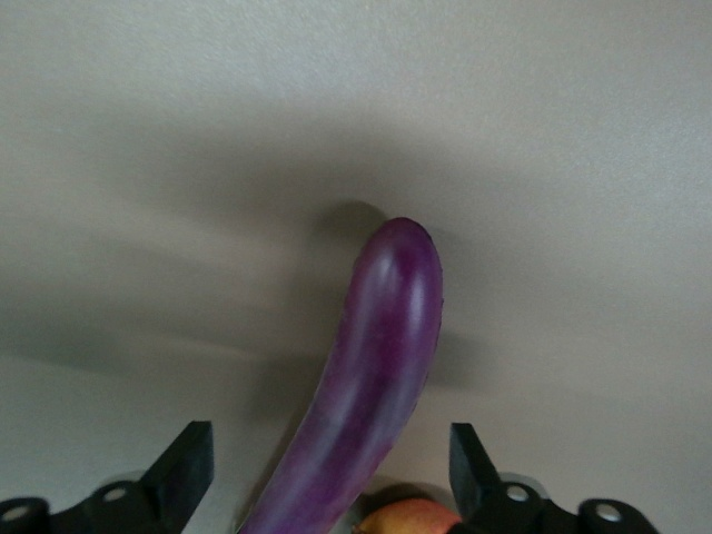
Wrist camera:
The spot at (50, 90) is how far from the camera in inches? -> 5.7 in
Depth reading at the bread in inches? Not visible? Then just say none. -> none
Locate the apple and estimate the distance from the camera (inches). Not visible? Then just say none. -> (413, 518), 8.3 in
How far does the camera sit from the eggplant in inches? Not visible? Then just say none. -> 6.0 in
